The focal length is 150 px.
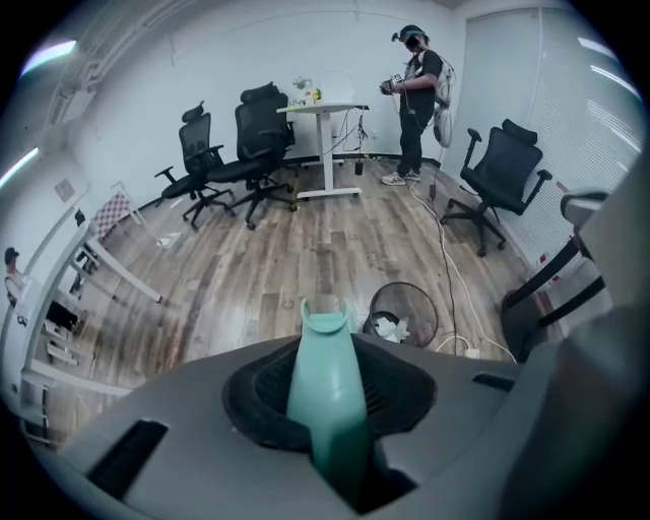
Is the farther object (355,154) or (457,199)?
(355,154)

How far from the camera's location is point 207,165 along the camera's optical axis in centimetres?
102.2

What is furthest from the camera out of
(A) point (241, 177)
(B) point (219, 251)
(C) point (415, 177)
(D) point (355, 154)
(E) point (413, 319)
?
(D) point (355, 154)

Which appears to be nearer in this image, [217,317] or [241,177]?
[217,317]

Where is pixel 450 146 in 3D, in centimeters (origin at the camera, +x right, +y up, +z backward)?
(185.9, 168.6, -158.7)

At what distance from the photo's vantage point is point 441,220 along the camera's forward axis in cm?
106.3

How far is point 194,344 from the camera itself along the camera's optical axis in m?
0.622

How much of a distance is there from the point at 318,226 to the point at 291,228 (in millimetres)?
199

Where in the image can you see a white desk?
(325, 109)

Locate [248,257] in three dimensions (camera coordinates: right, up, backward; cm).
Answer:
(-52.1, 1.5, -96.8)

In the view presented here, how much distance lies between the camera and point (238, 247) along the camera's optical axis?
3.397ft

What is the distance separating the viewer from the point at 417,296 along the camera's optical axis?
50.8 cm

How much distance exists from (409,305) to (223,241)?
1.316 metres

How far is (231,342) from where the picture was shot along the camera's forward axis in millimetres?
639

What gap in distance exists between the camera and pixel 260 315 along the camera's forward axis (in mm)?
727

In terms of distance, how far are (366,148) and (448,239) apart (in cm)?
182.9

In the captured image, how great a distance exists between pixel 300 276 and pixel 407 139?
1695 millimetres

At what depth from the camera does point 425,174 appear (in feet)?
5.623
